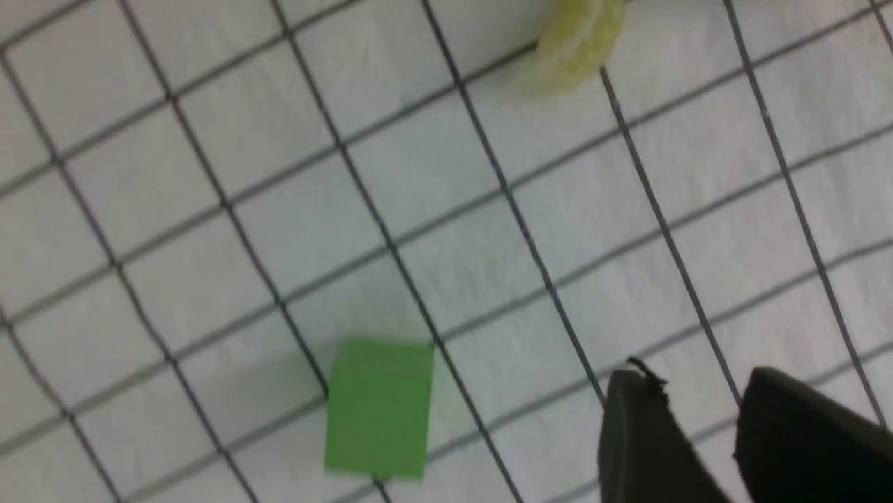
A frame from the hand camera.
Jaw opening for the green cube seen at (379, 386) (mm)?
32 mm
